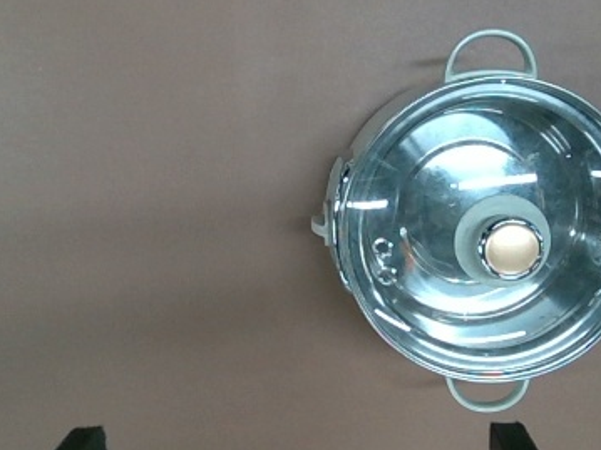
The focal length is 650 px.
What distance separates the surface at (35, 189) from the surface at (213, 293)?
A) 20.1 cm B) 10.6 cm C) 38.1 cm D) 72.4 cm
A) 20.1 cm
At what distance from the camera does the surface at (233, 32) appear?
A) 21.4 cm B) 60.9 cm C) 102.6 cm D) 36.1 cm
B) 60.9 cm
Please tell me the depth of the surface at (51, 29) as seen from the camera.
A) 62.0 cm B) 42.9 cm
A) 62.0 cm
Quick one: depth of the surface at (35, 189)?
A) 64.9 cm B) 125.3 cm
A) 64.9 cm
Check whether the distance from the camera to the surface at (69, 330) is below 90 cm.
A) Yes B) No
A) Yes
